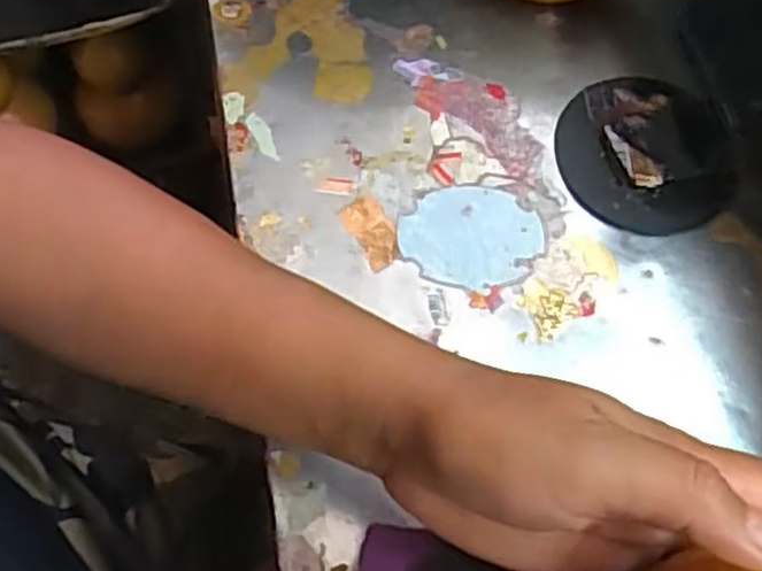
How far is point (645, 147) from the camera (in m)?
0.417
